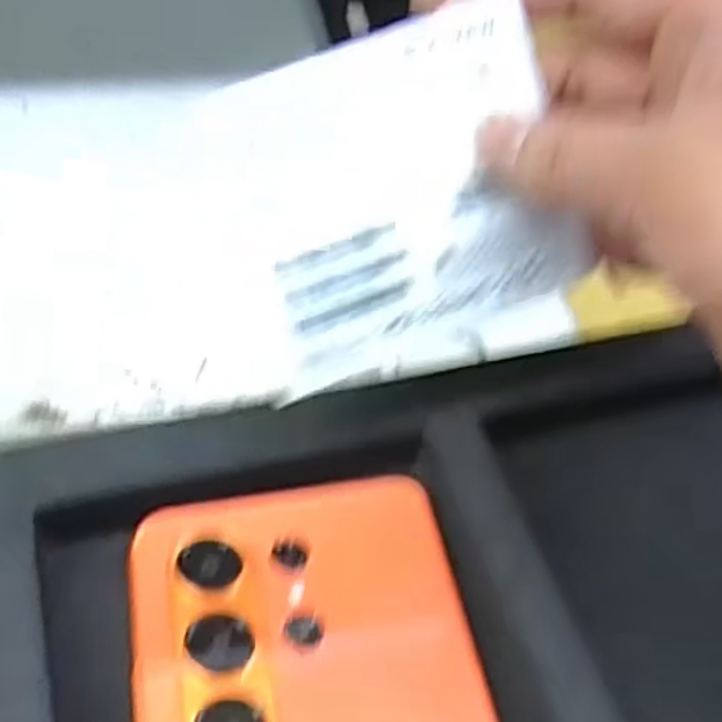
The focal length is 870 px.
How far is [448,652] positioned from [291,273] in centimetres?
9.7

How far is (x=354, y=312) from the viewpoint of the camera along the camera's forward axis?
20.2cm

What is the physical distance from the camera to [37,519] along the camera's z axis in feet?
0.674

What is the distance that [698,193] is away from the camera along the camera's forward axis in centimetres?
15.3

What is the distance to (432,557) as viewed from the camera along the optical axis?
22.0 centimetres

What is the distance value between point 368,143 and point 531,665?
125 mm

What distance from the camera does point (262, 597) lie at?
0.682 ft

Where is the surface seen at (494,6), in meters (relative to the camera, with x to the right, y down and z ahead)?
(0.031, -0.083, 0.205)

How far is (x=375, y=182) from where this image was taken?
202 mm

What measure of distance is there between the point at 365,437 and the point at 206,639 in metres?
0.067

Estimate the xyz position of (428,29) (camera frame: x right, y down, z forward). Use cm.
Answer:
(1.6, -7.7, 20.2)

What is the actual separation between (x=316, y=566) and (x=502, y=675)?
0.168 ft

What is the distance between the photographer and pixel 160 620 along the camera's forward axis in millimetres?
202

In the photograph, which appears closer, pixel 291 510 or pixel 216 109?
pixel 216 109

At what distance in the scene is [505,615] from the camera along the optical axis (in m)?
0.204

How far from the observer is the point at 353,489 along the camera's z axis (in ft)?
0.747

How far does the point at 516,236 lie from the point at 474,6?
0.178ft

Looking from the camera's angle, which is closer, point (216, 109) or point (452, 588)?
point (216, 109)

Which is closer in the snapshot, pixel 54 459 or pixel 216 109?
pixel 216 109

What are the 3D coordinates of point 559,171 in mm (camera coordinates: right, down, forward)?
(42, -40, 183)
